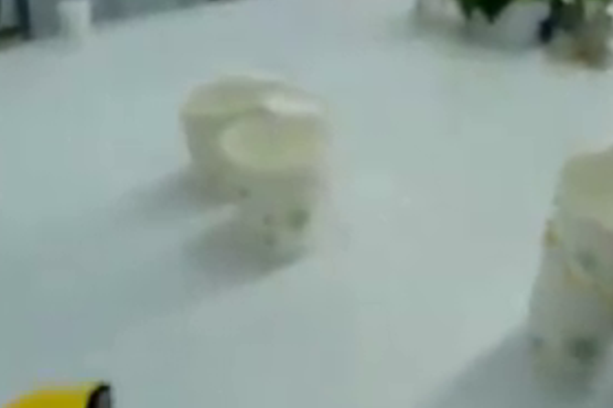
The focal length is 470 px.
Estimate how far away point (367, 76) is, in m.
0.652
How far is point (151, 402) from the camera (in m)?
0.220
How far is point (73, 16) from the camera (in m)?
0.734
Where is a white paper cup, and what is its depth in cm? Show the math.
Position in the image: (272, 151)
Endpoints: (230, 177), (325, 177)
Span in the image = 325 − 230 = 95 px
Real span ≈ 6.1 cm
Depth = focal length × real span ÷ span in the image = 470 × 6.1 ÷ 95 = 30.2 cm
